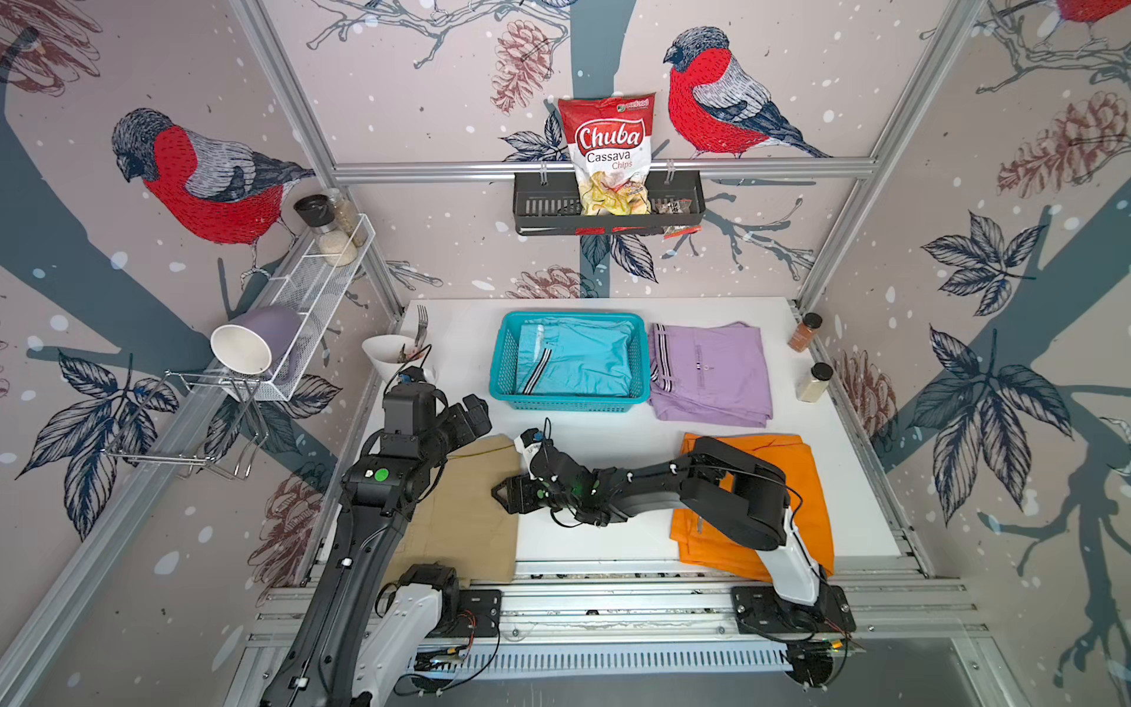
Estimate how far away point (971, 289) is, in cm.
74.3
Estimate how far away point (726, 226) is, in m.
1.123
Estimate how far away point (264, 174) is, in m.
0.789
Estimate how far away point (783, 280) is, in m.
1.230
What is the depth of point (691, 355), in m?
1.092
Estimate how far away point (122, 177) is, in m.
0.552
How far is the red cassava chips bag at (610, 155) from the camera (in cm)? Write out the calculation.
Real span ≈ 15.9 cm
Endpoints: (570, 156), (650, 154)
Span in pixels = √((650 − 570)² + (156 − 154)²) = 80 px
Focal length ≈ 430 px
Distance = focal length × real span / span in pixels = 430 × 15.9 / 80 = 85.5 cm
